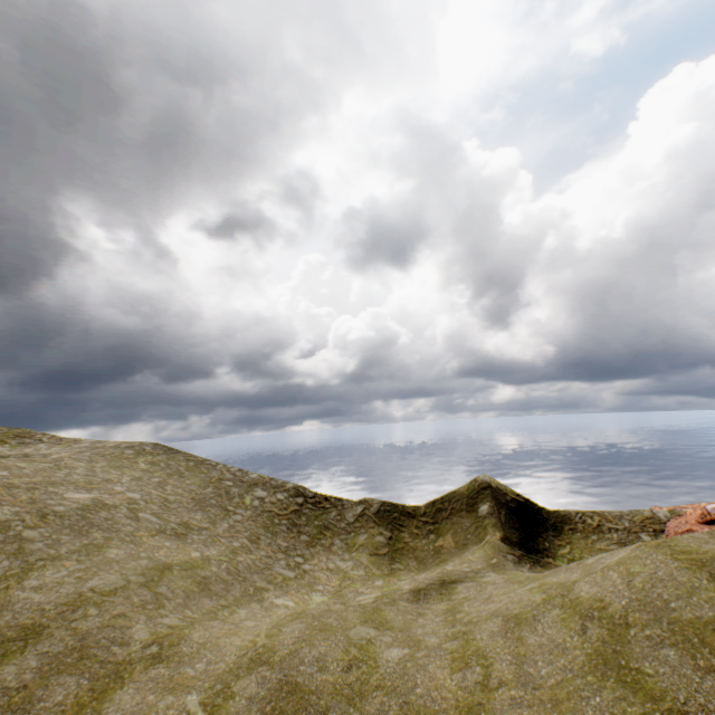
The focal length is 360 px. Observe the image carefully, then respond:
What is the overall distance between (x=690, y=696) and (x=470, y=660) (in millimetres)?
4785

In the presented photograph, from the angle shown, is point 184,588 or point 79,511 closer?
point 184,588

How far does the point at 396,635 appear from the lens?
11.6 metres

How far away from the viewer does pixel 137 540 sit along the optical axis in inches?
683

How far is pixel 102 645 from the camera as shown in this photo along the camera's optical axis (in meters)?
10.3

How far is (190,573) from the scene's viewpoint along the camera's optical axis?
15.9 meters

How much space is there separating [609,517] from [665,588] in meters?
23.2

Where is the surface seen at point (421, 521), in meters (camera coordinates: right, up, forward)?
(5.21, -13.28, 29.00)

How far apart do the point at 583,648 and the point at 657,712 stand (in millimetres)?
1829

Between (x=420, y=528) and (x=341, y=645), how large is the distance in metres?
19.1

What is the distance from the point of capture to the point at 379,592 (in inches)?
718

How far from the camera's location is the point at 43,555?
45.0 ft

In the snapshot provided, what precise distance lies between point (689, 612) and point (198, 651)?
12.7 meters

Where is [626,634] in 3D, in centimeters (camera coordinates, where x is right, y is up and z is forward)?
(615, -633, 819)

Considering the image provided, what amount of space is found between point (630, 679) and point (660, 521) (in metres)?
26.1

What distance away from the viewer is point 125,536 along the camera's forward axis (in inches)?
679

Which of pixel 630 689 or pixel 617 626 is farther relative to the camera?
pixel 617 626

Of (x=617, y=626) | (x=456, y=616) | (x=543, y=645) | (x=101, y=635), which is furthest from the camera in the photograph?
(x=456, y=616)

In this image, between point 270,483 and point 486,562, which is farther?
point 270,483

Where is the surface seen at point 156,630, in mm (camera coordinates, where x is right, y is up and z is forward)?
(-6363, -8667, 11344)

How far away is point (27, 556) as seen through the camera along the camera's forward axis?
1348 cm

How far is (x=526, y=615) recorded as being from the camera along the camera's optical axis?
10.8 m

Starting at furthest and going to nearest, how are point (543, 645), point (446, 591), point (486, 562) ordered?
point (486, 562), point (446, 591), point (543, 645)
